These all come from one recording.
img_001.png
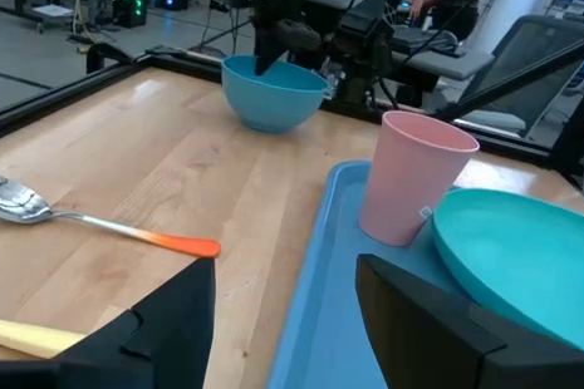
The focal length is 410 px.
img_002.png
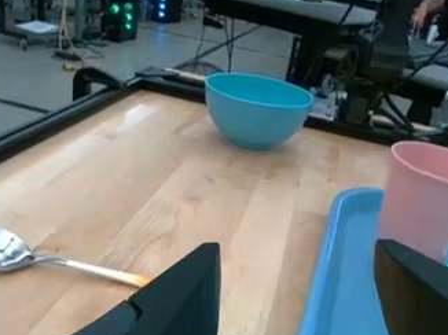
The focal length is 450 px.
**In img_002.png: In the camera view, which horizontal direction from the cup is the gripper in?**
left

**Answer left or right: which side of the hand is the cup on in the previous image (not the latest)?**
right

